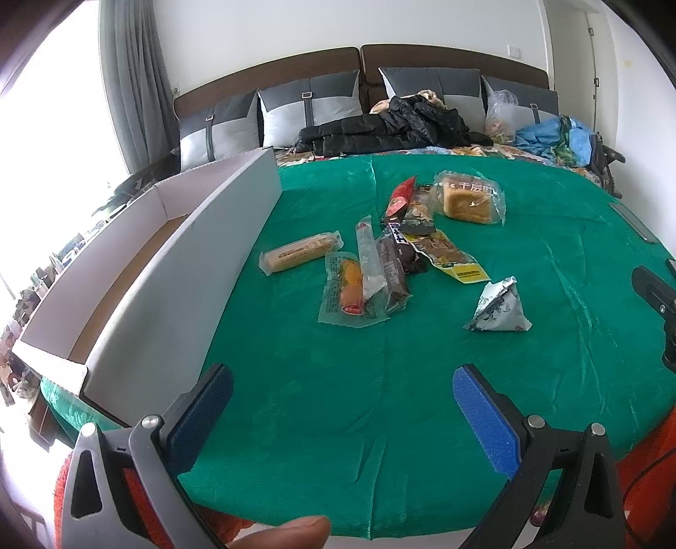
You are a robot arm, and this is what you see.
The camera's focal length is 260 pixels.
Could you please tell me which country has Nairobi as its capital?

Kenya

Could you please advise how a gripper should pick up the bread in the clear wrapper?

Gently, without squashing it

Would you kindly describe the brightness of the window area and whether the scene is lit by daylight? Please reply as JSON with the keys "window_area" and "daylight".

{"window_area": "overexposed", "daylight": true}

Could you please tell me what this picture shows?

A gripper is held over a bed covered with a green sheet, on which lie several packaged foods and a large open white box, with grey and white cushions behind.

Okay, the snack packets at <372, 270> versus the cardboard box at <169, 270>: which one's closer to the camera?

The cardboard box is closer to the camera.

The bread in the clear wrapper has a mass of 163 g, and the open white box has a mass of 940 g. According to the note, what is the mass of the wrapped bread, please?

163 g

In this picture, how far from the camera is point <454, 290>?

About 246mm.

